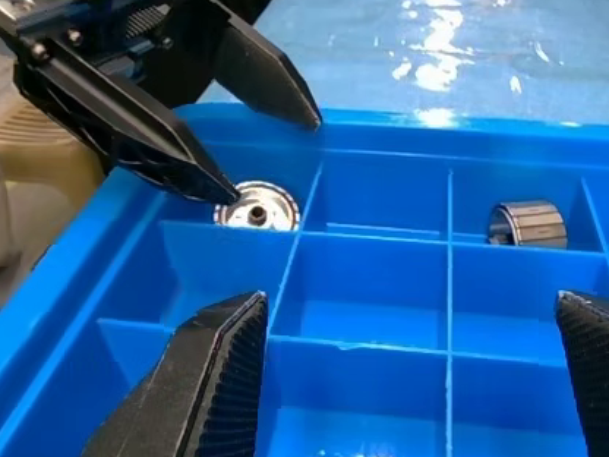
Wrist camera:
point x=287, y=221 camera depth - 229 mm
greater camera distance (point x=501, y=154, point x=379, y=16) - Point x=379, y=16
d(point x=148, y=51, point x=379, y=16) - 330 mm
